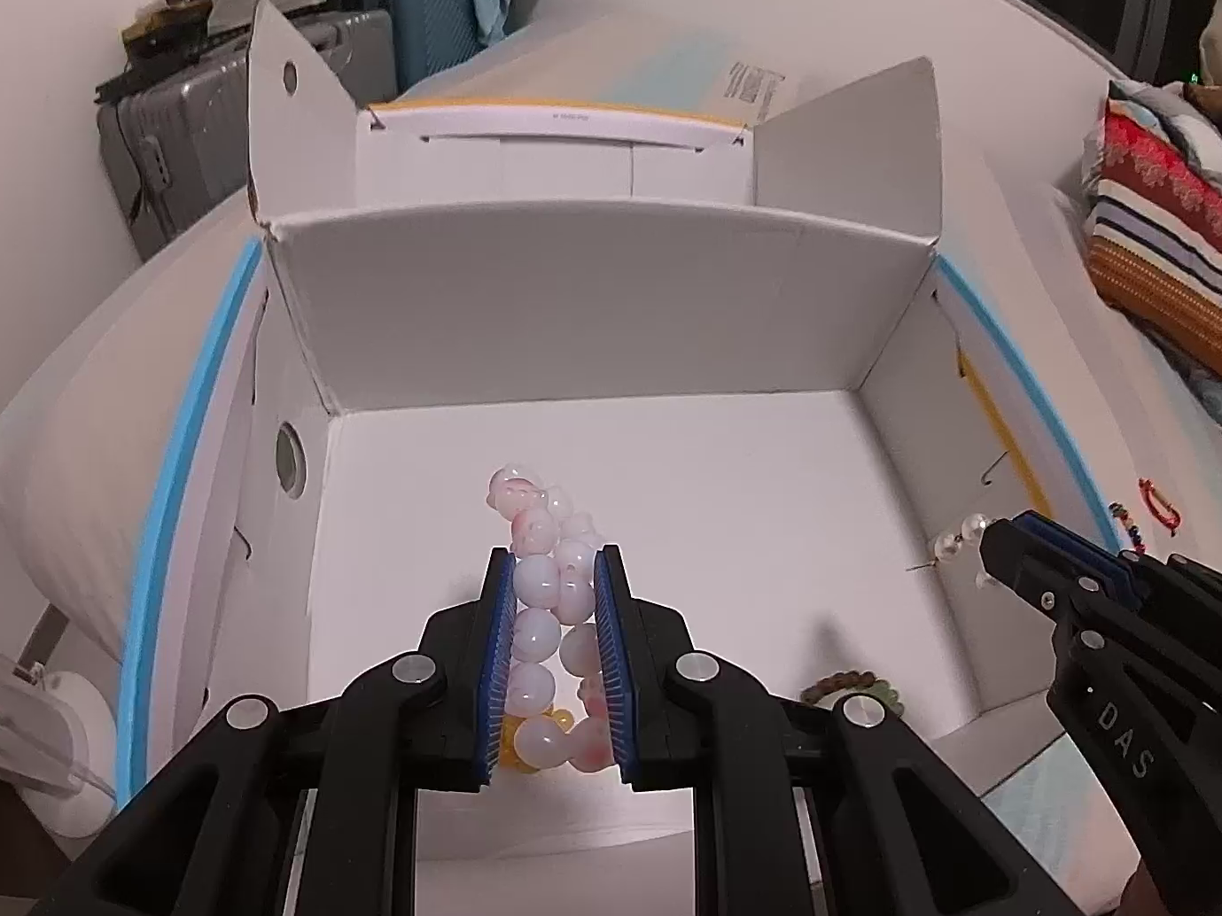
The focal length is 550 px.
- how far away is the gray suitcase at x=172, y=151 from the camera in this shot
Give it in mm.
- 469 mm
